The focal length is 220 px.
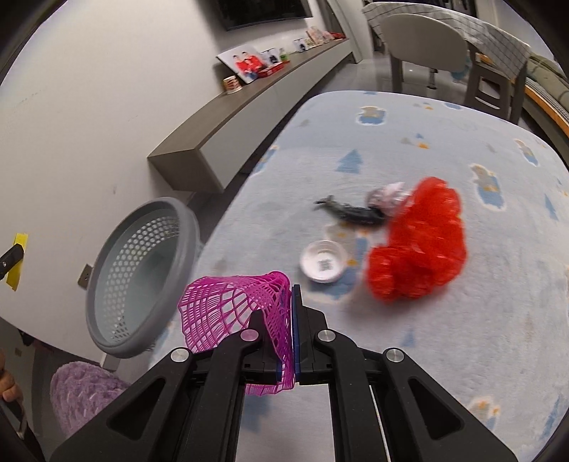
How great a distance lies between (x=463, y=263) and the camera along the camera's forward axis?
0.135m

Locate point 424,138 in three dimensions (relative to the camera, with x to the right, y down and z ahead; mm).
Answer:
(219, -164, 266)

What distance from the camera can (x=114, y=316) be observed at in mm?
297

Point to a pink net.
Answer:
[235,306]

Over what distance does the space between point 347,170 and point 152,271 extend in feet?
1.417

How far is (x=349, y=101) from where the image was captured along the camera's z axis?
1.249ft

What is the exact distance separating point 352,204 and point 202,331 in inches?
7.64

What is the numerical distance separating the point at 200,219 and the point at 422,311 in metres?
0.988

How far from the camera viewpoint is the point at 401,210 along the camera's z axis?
6.80 inches

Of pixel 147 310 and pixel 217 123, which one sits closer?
pixel 147 310

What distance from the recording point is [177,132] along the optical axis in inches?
28.82

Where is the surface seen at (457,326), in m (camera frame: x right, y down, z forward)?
(0.148, 0.072, 0.135)

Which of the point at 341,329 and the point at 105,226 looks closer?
the point at 341,329

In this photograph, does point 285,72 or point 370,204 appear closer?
point 370,204

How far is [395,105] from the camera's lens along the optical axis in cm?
33.8

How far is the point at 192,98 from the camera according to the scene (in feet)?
2.578

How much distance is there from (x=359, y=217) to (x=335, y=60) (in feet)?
6.716

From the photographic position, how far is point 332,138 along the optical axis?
31.2 centimetres
